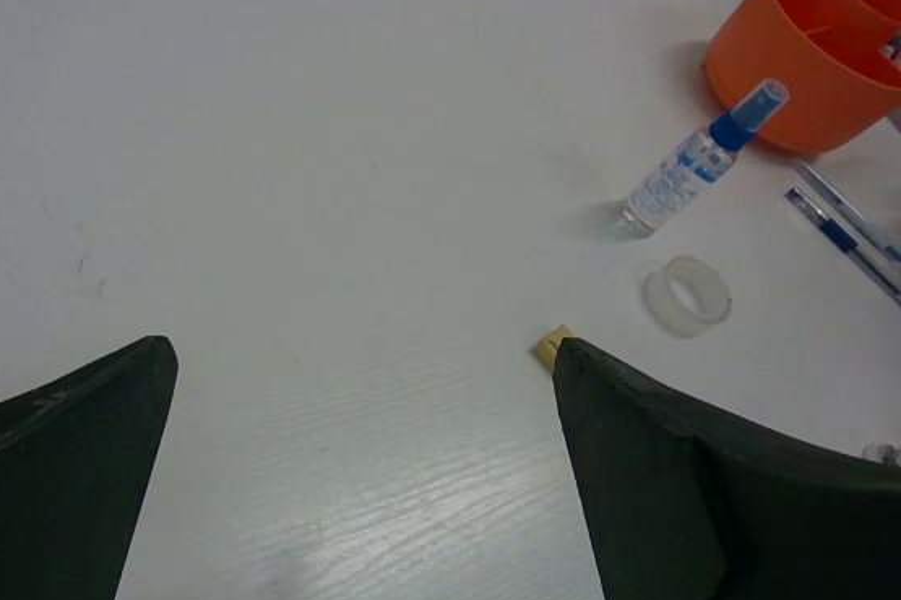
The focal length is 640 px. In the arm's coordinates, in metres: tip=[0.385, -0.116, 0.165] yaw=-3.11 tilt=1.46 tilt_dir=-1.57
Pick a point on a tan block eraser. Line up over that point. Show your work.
Tan block eraser: at (541, 352)
Spot straight below the gripper: (273, 510)
Gap right in the image ≈ 0.143 m
Gap up in the image ≈ 0.094 m
Image right, in the arm's axes = (cos(yaw), sin(yaw)) = (cos(-3.11), sin(-3.11)) = (-1.000, -0.032)
Image up, in the arm's axes = (-sin(yaw), cos(yaw)) = (0.032, -1.000)
Move = gap right * image right + gap up * image up = 0.143 * (-1.000, -0.032) + 0.094 * (0.032, -1.000) = (-0.140, -0.099) m
Goal = tip + move = (0.385, -0.116) + (-0.140, -0.099) = (0.245, -0.215) m
Length of the move = sqrt((-0.140)^2 + (-0.099)^2) = 0.171 m
Lined up before the move (within 0.02 m)? 0.171 >= 0.02, so no
